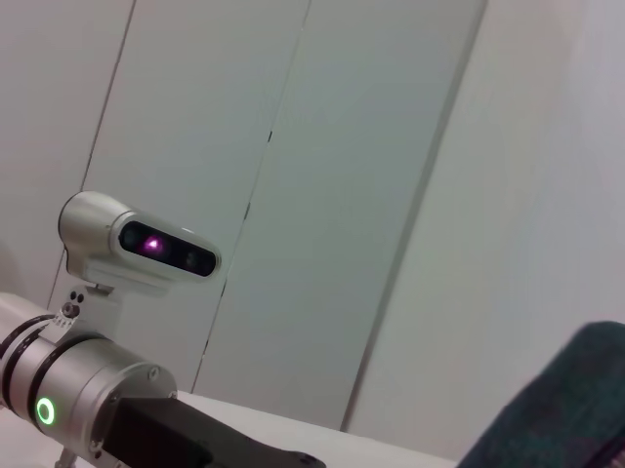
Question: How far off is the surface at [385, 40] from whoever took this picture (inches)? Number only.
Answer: 50

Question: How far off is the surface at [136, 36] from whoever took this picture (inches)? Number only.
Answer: 49

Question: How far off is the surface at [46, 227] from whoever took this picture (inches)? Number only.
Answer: 50

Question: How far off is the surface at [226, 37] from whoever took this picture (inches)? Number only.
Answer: 49

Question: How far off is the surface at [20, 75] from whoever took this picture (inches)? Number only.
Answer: 48

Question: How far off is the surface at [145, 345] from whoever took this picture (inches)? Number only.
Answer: 51

